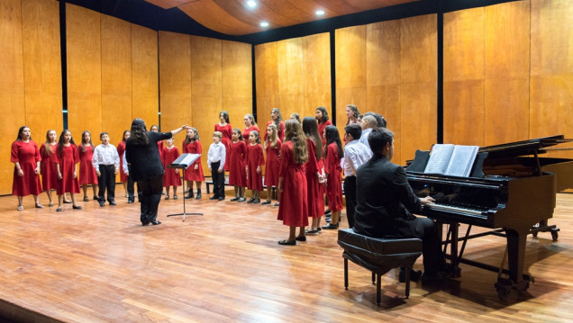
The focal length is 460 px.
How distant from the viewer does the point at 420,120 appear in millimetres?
9781

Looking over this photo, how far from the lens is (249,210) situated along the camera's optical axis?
7328 mm

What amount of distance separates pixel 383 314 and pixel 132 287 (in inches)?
77.0

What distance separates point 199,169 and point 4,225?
330 cm

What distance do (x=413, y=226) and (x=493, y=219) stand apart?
0.53 metres

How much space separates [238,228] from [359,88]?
576cm

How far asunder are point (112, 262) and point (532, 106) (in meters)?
7.79

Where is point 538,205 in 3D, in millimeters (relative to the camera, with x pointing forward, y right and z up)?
(3357, 1841, -323)

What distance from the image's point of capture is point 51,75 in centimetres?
977

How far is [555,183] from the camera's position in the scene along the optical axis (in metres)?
3.63

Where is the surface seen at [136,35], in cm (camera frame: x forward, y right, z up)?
(1116, -365, 307)

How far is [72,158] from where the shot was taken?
7.79m

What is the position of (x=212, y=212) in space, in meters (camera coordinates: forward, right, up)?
(7.06, -1.14, -0.79)

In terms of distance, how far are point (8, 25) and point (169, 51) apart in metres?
3.66

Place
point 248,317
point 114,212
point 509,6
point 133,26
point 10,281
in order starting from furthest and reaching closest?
point 133,26
point 509,6
point 114,212
point 10,281
point 248,317

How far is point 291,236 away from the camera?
16.2ft

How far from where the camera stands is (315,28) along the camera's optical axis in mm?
11477

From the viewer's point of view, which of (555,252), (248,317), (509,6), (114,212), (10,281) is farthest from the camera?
(509,6)

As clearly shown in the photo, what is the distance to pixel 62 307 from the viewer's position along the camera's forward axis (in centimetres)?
323

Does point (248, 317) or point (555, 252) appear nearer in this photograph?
point (248, 317)

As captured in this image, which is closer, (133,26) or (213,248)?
(213,248)

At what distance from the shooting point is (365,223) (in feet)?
10.7

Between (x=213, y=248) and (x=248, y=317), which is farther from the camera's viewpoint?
(x=213, y=248)
